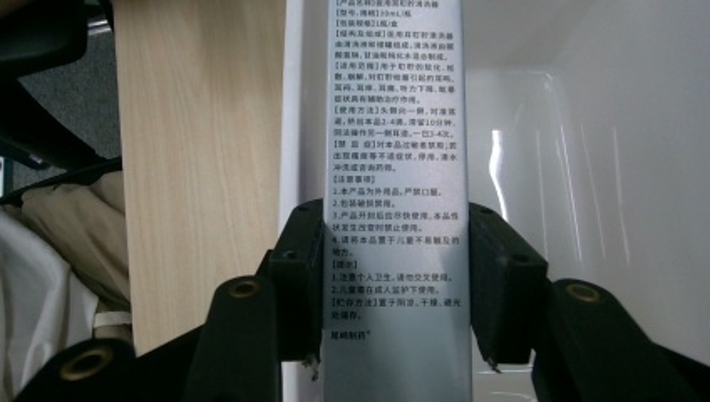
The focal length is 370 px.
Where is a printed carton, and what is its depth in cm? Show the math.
Location: (392, 168)
Edges: (323, 202), (465, 199)
Size in pixels = sqrt((465 - 323)^2 + (202 - 199)^2) = 142 px
Physical size: about 3.4 cm
Depth = focal length * physical size / size in pixels = 370 * 3.4 / 142 = 8.9 cm
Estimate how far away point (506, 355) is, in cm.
7.4
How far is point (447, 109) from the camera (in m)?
0.088
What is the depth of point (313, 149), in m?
0.151
